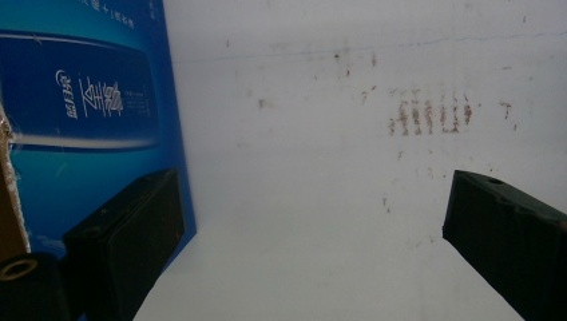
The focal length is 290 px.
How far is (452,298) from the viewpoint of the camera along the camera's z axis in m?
0.28

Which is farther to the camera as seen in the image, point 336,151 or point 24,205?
point 336,151

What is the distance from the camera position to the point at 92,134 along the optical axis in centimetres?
14.5

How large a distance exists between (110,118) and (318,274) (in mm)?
227

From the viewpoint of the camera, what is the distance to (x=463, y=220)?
8.9 centimetres

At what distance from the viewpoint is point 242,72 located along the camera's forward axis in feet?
0.83

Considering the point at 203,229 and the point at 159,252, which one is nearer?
the point at 159,252

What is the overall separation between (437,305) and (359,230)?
11.4cm

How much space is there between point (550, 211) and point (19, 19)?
0.18 metres

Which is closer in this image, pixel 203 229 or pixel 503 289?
pixel 503 289

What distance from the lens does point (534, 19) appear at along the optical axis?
0.24m

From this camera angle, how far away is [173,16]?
0.25 meters

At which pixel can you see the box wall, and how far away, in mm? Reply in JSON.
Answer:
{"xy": [94, 100], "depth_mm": 149}

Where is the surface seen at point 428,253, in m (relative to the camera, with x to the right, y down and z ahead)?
(0.139, 0.089, 0.278)

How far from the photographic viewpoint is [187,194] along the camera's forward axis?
0.27 meters

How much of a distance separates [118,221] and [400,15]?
25.9 cm

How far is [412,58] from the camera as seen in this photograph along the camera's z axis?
0.808 feet

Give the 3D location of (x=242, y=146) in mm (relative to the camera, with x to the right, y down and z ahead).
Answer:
(-37, -13, 265)
